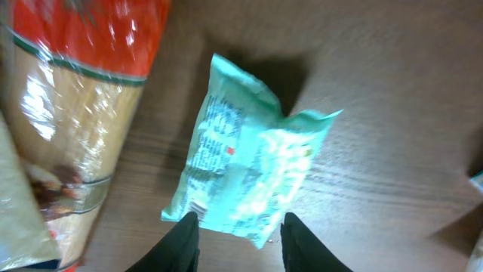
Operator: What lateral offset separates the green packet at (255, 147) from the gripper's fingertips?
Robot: Right by 0.3 inches
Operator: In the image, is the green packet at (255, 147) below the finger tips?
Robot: No
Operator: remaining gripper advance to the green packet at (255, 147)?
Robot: About 1.9 inches
